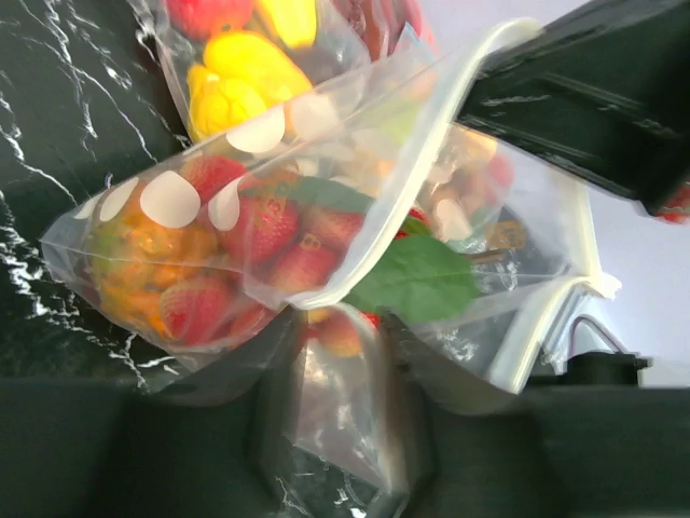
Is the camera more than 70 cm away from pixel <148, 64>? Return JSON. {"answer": false}
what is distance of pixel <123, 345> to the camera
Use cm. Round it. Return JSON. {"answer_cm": 28}
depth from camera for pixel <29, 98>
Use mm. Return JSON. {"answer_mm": 291}
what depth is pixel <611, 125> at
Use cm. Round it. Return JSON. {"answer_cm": 15}
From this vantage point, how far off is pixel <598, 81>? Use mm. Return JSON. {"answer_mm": 138}
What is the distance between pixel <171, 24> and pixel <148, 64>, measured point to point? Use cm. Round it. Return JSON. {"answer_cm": 4}
